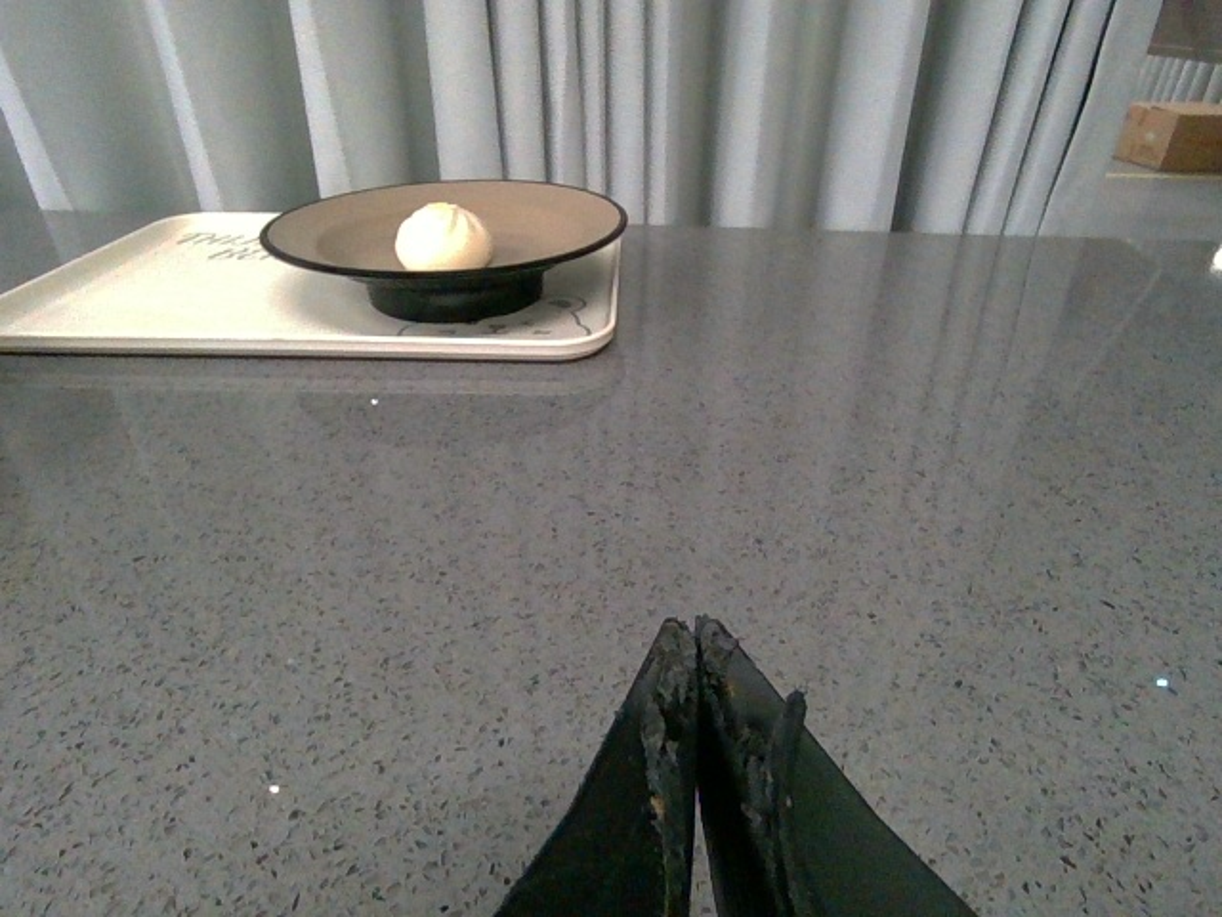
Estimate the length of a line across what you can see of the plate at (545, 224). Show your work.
Real size ≈ 18.3 cm
Edge pixels: (280, 259), (608, 244)
Size in pixels = √((608 - 280)² + (259 - 244)²) = 328 px
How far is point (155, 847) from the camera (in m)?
0.18
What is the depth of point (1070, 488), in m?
0.32
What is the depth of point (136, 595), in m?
0.26
